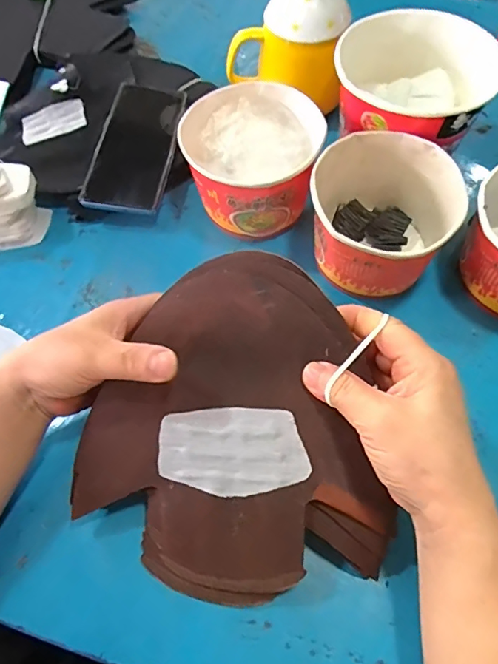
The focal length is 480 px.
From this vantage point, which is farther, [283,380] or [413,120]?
[413,120]

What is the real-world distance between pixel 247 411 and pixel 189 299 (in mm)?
79

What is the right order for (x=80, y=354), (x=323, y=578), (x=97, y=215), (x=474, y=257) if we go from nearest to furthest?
(x=80, y=354)
(x=323, y=578)
(x=474, y=257)
(x=97, y=215)

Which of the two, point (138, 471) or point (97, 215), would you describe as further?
point (97, 215)

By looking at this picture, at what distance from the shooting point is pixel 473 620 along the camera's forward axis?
9.24 inches

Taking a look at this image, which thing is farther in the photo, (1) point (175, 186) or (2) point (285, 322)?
(1) point (175, 186)

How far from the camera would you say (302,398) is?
29.8 cm

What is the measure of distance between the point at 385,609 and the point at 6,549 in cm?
25.7

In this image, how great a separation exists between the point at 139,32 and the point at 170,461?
52.8cm

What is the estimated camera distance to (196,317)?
299mm

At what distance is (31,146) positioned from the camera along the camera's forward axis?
487 millimetres

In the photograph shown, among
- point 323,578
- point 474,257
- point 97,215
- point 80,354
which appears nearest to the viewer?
point 80,354

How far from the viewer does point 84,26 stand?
0.566 meters

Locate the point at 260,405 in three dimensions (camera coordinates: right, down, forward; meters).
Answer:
(0.007, 0.046, 0.303)

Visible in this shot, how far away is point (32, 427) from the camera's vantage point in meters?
0.318

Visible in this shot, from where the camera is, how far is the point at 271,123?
428 millimetres

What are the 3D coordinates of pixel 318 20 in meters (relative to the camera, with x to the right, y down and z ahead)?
(0.061, -0.275, 0.426)

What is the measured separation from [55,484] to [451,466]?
0.881 ft

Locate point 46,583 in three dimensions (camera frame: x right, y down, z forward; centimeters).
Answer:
(-13.4, 16.8, 32.0)

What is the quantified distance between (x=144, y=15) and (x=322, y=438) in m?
0.582

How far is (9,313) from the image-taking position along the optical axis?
426 mm

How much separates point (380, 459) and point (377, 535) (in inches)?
2.99

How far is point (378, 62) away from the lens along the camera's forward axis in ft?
1.422
